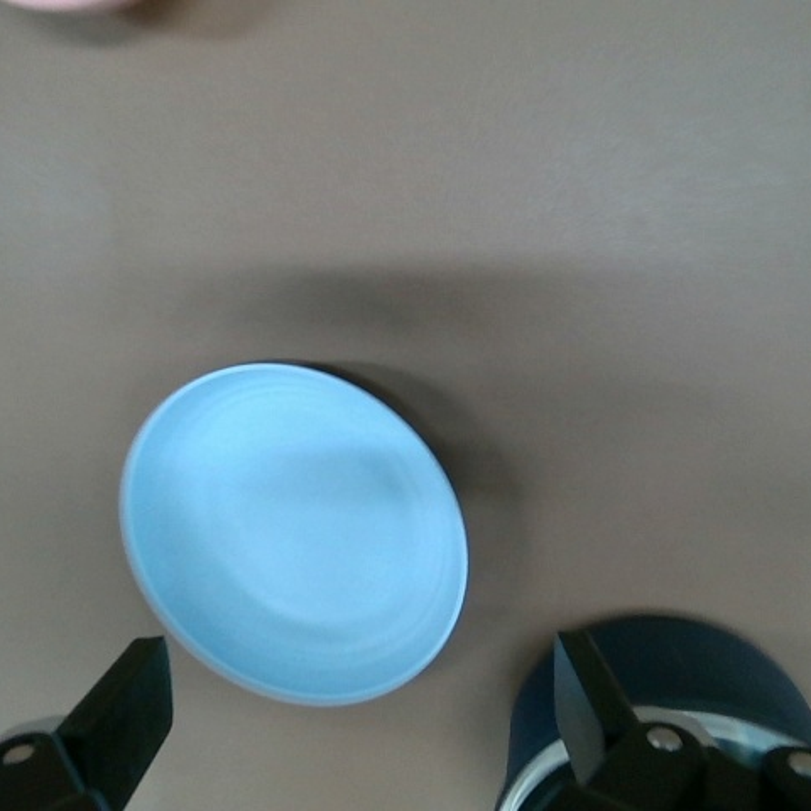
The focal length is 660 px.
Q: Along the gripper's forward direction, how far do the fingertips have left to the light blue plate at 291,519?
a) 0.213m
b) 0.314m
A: a
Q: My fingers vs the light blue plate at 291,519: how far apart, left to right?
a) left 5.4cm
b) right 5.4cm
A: a
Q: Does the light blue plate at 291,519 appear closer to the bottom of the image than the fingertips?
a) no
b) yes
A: a
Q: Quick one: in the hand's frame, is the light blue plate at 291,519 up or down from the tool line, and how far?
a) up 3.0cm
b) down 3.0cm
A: b
